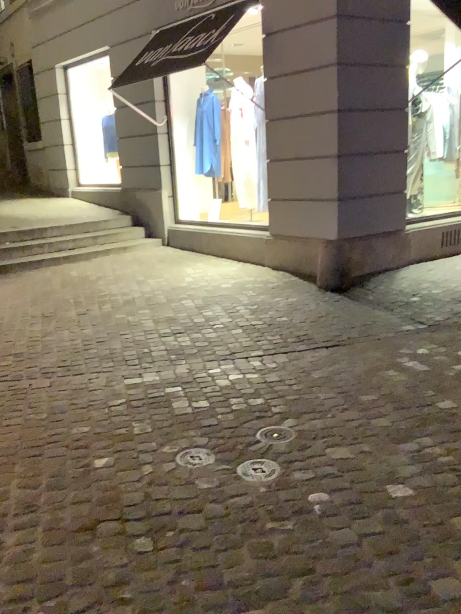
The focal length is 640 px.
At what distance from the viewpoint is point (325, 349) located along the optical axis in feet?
14.5

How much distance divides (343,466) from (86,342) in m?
2.69

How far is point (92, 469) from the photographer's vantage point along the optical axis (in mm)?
2756

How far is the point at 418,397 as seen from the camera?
3.43m

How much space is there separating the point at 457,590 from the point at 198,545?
33.1 inches

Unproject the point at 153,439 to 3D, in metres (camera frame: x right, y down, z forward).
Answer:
(-0.37, 0.63, 3.04)

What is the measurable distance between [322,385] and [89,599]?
2.06m

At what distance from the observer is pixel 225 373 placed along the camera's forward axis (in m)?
4.00

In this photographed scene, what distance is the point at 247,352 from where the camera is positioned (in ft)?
14.6

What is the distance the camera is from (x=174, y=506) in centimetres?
244

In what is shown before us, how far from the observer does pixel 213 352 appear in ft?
14.7

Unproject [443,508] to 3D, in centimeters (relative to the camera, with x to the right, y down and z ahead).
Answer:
(79, 75, 237)

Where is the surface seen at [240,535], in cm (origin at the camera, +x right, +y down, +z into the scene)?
(4, 81, 223)

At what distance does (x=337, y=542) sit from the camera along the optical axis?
2.18 metres

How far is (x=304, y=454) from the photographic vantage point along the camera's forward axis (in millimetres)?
2831
